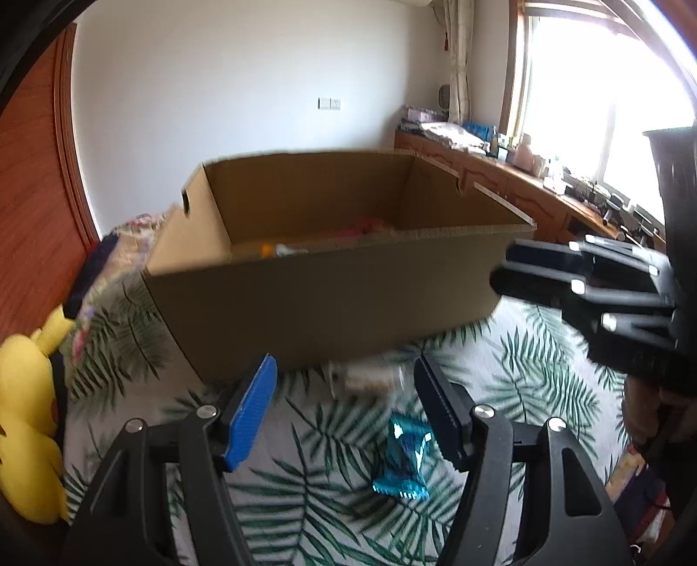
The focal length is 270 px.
Determine the distance from the white packet seen at x=366, y=379 to the open cardboard box seen at x=327, y=305.
[a] 0.8 in
[b] 1.7 in
[c] 3.3 in
[c] 3.3 in
Which is more close to camera, the spot at x=279, y=368 or the spot at x=397, y=119?
[a] the spot at x=279, y=368
[b] the spot at x=397, y=119
[a] the spot at x=279, y=368
How far from the camera would you say the leaf-print bedspread seen at x=314, y=492 is?
[a] 2.6 in
[b] 5.4 in
[b] 5.4 in
Say how far the spot at x=244, y=366 is from the leaf-print bedspread seen at x=314, y=492.
[a] 1.9 in
[b] 18.0 in
[c] 4.0 in
[d] 8.5 in
[c] 4.0 in
Could you estimate how much farther the white packet seen at x=366, y=379 is from the camera than the open cardboard box seen at x=327, y=305?
[a] 2.9 in
[b] 4.5 in
[c] 1.9 in
[d] 1.2 in
[c] 1.9 in
